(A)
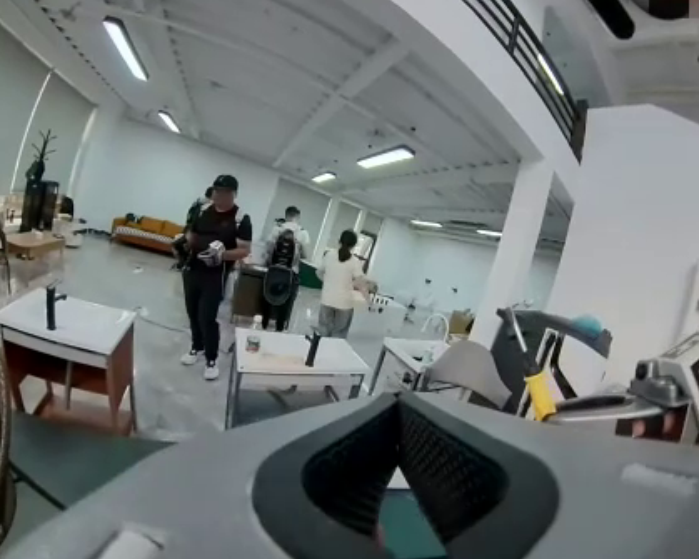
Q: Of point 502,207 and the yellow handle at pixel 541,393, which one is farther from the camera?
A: point 502,207
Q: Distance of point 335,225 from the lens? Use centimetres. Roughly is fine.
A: 510 cm
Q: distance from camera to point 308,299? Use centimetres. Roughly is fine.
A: 530 cm
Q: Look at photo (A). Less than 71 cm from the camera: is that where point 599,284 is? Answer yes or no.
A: no
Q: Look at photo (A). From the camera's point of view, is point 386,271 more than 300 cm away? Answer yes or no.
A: yes
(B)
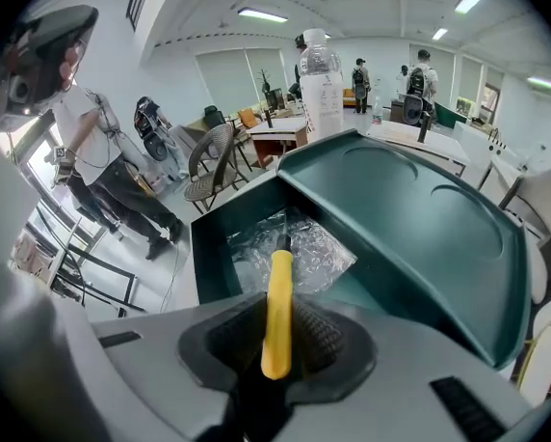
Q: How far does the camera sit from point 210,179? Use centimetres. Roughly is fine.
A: 106 cm
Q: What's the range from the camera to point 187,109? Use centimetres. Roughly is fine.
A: 251 cm
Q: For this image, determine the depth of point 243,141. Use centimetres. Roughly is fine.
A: 363 cm
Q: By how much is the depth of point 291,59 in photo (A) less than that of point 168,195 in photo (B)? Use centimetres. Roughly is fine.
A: 28 cm
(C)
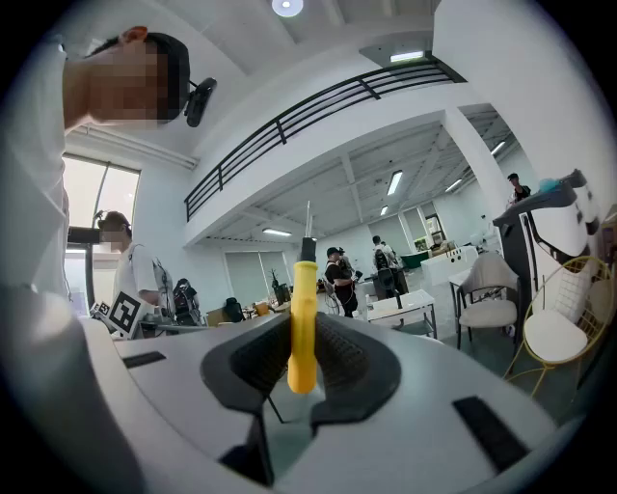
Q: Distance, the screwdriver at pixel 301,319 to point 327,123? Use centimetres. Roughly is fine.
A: 212 cm
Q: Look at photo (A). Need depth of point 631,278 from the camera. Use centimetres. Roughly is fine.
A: 141 cm
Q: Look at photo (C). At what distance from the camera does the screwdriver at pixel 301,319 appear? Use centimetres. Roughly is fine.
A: 9 cm
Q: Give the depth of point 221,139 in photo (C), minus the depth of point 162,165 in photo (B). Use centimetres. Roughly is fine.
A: 59 cm
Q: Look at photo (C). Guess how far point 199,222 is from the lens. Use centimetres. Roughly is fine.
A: 251 cm
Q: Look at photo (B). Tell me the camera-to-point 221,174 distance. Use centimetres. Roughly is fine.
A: 82 cm
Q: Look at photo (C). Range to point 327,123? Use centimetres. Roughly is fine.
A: 151 cm
